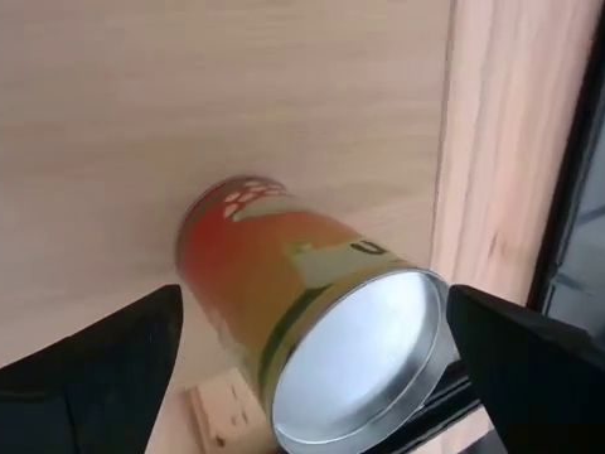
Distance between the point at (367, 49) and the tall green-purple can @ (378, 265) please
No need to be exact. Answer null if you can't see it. null
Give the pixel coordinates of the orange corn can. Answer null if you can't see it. (299, 303)
